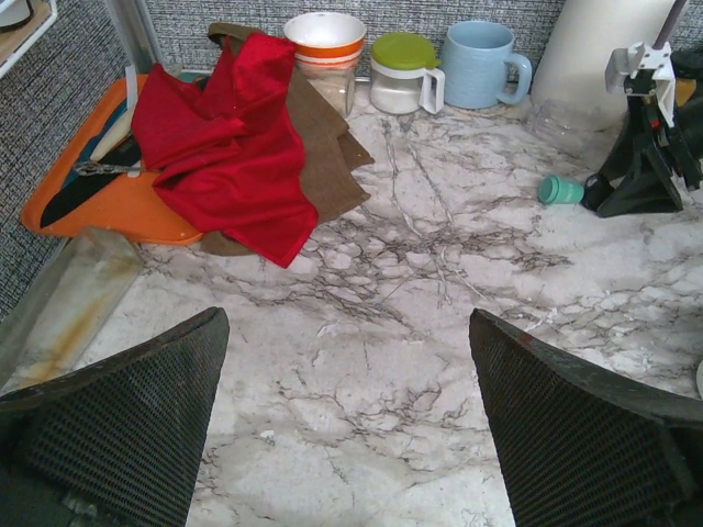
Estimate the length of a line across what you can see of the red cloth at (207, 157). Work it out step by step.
Real span ≈ 17.8 cm
Edges: (148, 166), (304, 145)
Span in the image = sqrt((304 - 148)^2 + (166 - 145)^2) = 157 px
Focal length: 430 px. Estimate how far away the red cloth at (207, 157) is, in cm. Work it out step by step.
Distance from the camera = focal length * real span / span in the image = 430 * 17.8 / 157 = 48.8 cm
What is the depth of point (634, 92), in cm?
41.0
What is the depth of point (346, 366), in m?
0.395
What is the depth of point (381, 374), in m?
0.390
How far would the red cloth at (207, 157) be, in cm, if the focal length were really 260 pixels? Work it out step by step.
Distance from the camera = focal length * real span / span in the image = 260 * 17.8 / 157 = 29.5 cm
